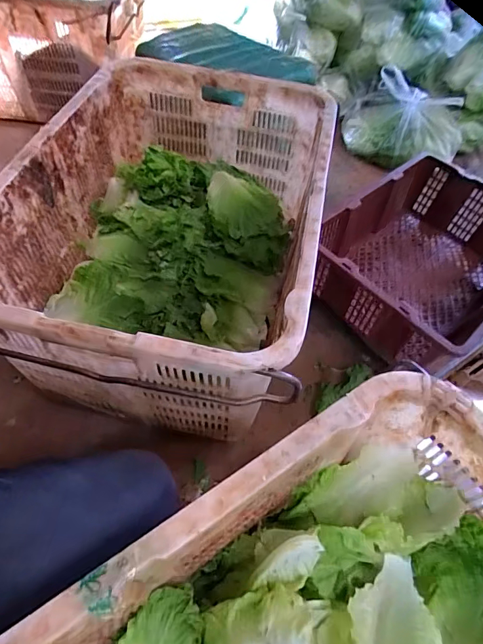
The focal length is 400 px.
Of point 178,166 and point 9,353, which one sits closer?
point 9,353

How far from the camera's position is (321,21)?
4.629 ft

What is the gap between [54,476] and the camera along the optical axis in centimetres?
39.2

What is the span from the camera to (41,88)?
1.296 meters

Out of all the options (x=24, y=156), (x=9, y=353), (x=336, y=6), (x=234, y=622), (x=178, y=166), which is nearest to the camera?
(x=234, y=622)

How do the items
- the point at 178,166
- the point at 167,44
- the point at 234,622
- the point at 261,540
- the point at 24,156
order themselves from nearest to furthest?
the point at 234,622 → the point at 261,540 → the point at 24,156 → the point at 178,166 → the point at 167,44

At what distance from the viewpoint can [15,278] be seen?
2.152 ft

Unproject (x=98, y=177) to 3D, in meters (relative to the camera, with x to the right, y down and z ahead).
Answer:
(-0.312, -0.315, 0.873)

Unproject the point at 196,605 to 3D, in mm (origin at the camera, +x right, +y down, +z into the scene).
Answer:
(-48, 303, 428)

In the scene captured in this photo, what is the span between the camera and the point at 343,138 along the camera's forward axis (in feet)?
4.567

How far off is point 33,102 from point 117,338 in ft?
4.308

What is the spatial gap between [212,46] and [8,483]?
4.075 feet

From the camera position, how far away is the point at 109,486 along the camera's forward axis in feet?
1.250

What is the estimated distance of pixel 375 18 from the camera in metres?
1.485

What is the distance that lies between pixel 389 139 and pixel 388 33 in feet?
1.201

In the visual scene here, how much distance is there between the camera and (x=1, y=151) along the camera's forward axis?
4.444ft

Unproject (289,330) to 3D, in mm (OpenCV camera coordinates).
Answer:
(55, 10, 467)

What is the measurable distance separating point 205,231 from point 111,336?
18.45 inches

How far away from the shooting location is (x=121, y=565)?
31.1cm

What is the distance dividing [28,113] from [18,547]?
1489 mm

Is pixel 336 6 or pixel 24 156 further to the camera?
pixel 336 6

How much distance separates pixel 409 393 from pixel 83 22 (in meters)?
1.308

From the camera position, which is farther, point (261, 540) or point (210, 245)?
point (210, 245)
